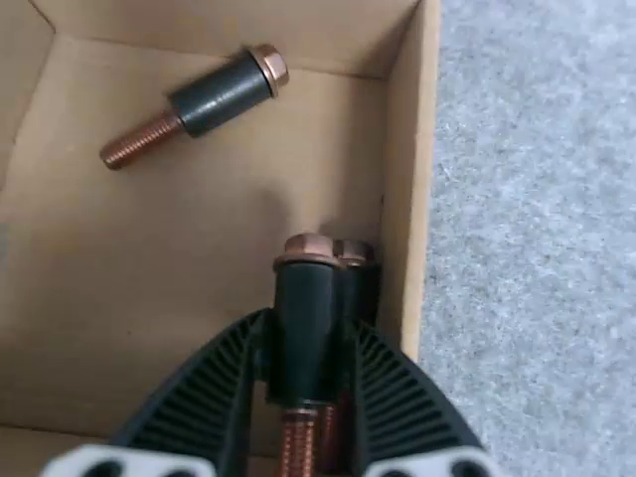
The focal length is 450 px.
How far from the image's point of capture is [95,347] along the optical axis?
15.6 cm

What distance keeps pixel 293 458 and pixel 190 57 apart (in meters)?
0.153

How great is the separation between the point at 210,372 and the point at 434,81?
100mm

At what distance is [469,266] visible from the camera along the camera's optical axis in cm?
17.1

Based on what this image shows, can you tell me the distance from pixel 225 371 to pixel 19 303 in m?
0.105

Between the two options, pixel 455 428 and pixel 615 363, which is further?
pixel 615 363

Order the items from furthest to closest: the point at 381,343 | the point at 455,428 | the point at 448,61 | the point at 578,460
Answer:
the point at 448,61 → the point at 578,460 → the point at 381,343 → the point at 455,428

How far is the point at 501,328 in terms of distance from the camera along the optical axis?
0.166 meters

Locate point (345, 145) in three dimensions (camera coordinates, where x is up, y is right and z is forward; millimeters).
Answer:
(37, 6, 177)

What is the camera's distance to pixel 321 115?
17.9cm

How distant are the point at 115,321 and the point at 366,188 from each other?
103 millimetres

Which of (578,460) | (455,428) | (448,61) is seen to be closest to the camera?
(455,428)

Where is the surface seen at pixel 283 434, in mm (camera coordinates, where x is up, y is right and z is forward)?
(-50, -12, 115)

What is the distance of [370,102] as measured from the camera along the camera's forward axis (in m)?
0.181

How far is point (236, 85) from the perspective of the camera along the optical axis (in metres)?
0.163

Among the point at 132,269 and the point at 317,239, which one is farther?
the point at 132,269

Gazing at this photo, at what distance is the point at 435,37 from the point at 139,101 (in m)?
0.115

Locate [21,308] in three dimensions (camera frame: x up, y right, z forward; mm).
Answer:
(-24, -108, 158)

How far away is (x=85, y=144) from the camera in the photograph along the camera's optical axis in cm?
17.2

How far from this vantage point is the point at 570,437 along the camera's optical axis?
15.9 centimetres

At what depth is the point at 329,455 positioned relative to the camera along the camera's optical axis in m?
0.117

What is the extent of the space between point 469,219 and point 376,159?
4.3 cm

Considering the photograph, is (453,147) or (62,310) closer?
(62,310)
